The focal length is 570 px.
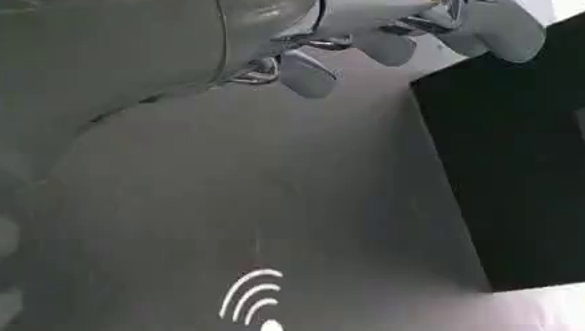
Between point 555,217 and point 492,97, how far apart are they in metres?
0.076

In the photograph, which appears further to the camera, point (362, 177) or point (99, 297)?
point (362, 177)

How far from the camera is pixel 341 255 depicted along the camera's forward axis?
0.872 ft

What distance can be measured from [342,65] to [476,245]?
0.140 m

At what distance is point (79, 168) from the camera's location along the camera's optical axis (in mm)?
199

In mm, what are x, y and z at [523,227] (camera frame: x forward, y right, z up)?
(315, 134, -36)

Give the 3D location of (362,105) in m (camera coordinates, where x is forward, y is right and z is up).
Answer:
(0.306, 0.038, 0.032)

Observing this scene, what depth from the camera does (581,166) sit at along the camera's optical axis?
281mm

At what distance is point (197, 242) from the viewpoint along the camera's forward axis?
8.62 inches

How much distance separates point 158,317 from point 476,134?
0.666ft

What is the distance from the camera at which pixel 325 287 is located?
0.832 ft

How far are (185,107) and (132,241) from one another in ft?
0.189

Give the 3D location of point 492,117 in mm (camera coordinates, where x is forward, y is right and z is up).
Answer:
(309, 112, 27)

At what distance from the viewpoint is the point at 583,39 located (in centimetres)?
26.3

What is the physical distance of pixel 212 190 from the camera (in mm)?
229

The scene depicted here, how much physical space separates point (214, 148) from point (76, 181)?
0.182ft

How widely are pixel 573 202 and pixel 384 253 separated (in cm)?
10.9

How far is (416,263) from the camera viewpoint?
301 mm

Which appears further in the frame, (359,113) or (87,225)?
(359,113)

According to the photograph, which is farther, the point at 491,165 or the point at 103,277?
the point at 491,165

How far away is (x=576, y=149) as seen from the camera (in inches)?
11.01
